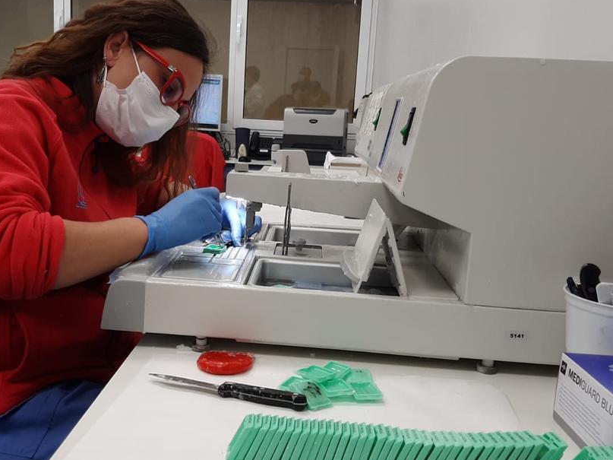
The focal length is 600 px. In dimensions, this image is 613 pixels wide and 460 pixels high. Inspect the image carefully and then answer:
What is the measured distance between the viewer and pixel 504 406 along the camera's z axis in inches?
32.5

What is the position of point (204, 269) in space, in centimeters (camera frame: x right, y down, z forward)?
(-18, 7, 102)

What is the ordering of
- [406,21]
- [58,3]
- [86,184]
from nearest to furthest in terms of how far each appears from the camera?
1. [86,184]
2. [406,21]
3. [58,3]

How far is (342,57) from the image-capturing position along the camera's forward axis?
4.59 meters

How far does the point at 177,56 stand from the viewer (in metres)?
1.11

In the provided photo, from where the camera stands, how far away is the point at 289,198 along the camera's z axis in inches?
43.2

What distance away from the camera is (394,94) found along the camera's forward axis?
1213 millimetres

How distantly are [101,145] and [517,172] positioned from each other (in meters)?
0.80

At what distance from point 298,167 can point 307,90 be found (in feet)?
10.3

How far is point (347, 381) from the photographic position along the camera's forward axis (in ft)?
2.79

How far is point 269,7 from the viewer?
14.9 ft

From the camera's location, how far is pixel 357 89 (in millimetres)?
4551

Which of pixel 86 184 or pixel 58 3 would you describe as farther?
pixel 58 3

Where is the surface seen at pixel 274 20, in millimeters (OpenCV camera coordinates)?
(-248, -1593, 4580)

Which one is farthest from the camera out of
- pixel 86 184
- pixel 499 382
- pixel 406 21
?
pixel 406 21

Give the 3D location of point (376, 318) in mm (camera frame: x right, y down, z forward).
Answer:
(104, 133, 910)

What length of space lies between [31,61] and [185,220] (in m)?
0.41

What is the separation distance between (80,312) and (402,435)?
2.05 feet

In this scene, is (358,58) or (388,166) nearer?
(388,166)

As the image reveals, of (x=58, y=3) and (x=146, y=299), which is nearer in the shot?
(x=146, y=299)

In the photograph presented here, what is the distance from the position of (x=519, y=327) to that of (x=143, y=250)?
61 cm

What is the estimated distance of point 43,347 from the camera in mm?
948

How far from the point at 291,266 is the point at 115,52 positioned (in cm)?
51
